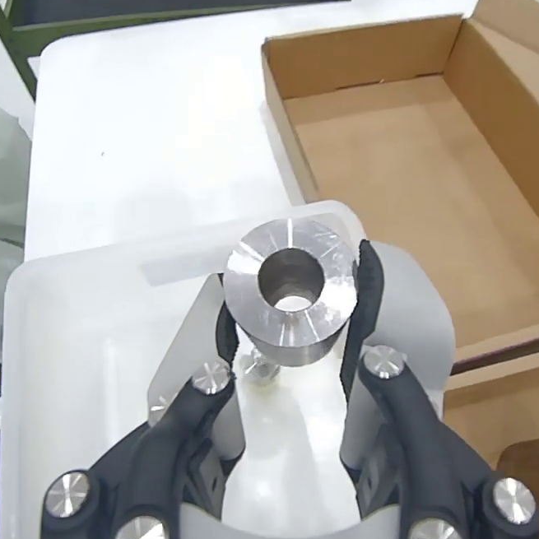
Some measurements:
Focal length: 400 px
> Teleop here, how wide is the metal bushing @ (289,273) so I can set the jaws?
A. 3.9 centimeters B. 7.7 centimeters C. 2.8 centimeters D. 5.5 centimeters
A
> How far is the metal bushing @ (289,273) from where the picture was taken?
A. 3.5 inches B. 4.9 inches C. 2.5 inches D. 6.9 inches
B
